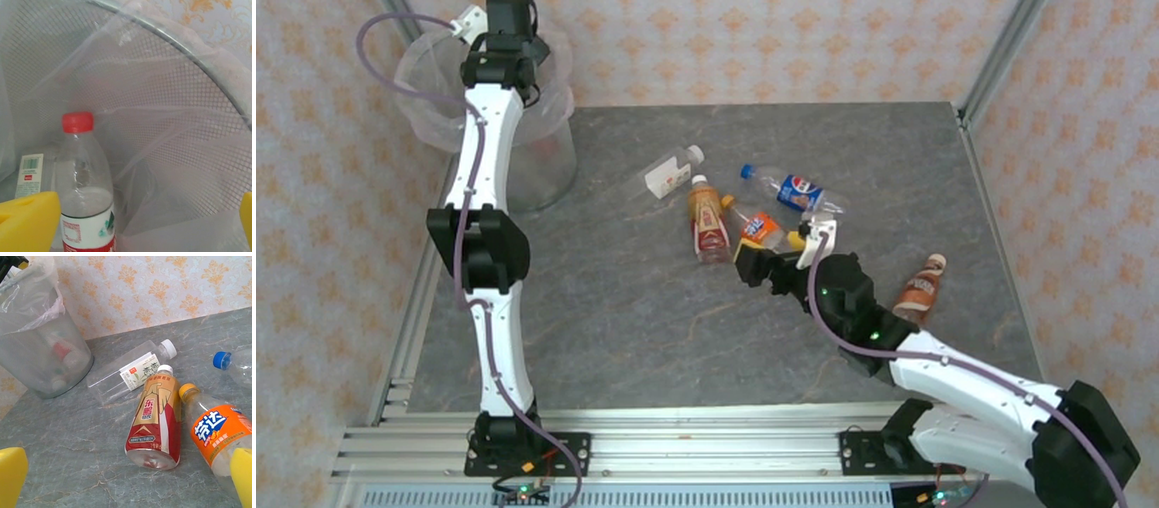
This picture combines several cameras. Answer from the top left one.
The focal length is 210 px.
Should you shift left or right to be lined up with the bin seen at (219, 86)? Pretty sure it's right.
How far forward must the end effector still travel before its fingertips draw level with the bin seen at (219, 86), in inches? Close to 2.7 in.
